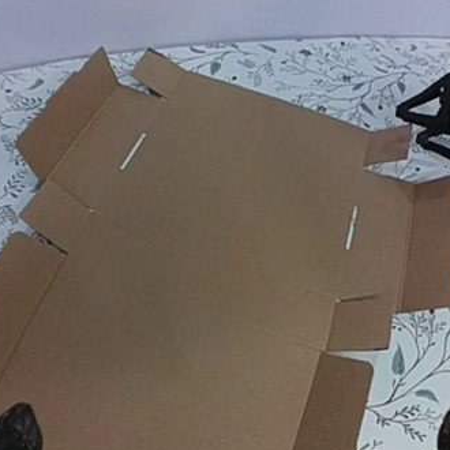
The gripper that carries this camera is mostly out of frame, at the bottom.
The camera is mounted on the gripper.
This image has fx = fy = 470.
The gap between the jaw tips and the cardboard at (229, 247) is about 36.3cm.
